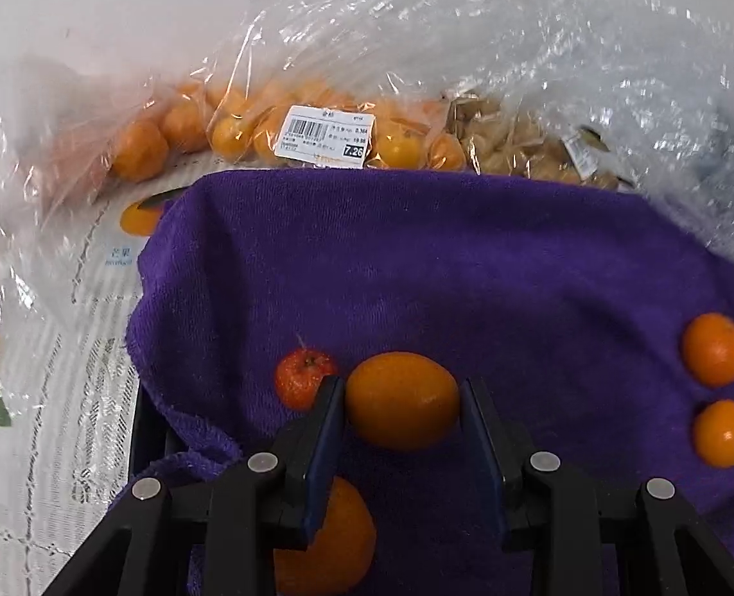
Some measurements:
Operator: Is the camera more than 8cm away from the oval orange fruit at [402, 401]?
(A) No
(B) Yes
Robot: (B) Yes
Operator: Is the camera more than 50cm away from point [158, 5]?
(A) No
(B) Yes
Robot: (A) No
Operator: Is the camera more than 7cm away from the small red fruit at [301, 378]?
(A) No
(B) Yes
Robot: (B) Yes
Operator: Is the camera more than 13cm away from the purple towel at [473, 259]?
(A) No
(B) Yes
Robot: (B) Yes
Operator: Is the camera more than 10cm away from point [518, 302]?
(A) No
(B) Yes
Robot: (B) Yes
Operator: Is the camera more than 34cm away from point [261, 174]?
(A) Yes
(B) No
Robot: (B) No
